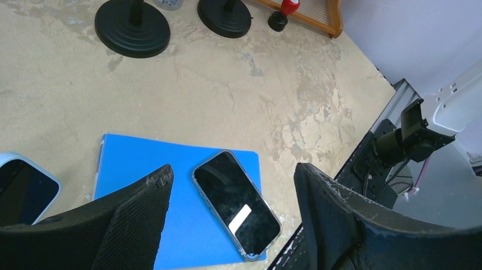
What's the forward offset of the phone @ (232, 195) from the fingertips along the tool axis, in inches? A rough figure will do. 4
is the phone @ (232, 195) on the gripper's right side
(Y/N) N.
